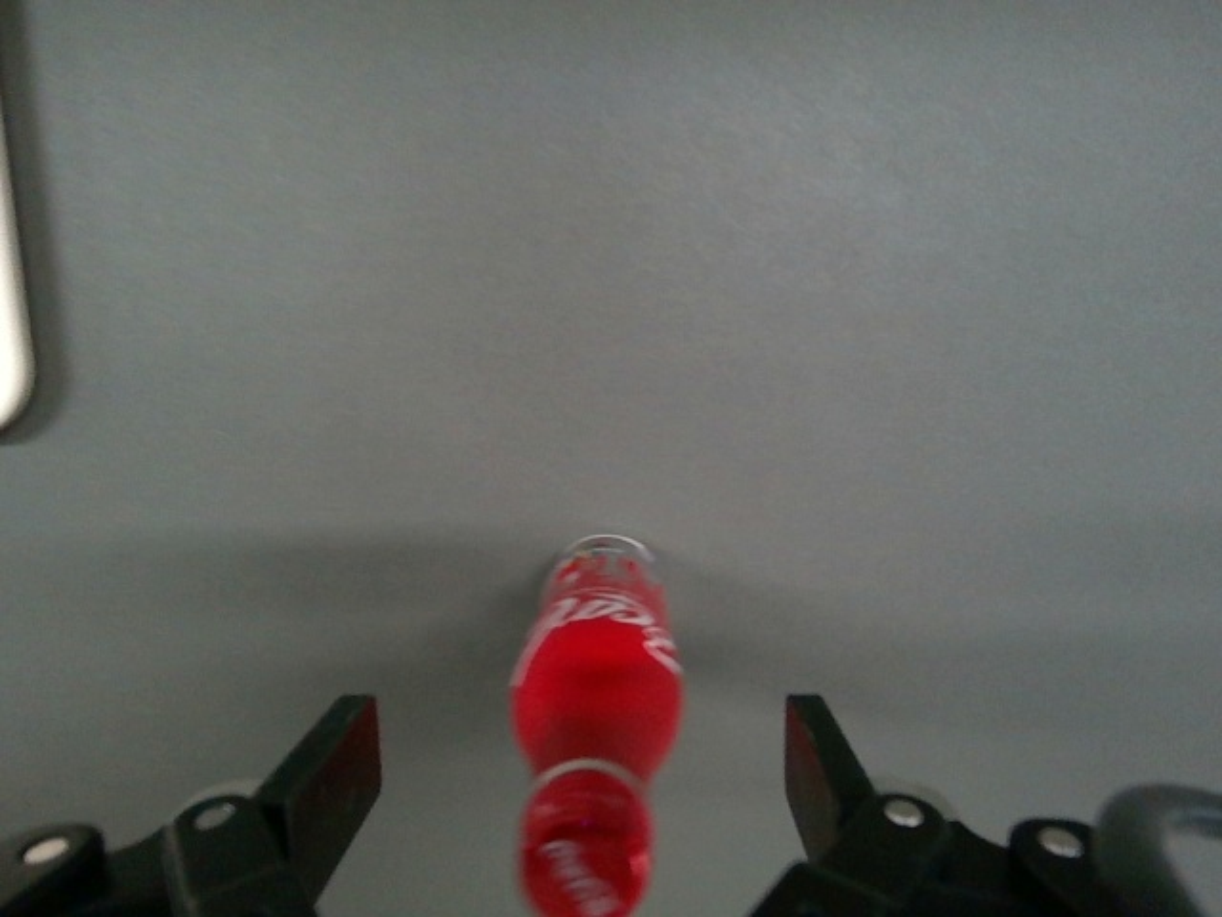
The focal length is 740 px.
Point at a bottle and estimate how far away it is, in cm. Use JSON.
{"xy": [596, 677], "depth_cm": 19.5}
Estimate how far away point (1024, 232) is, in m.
0.308
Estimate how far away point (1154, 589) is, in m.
0.329
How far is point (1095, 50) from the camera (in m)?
0.298
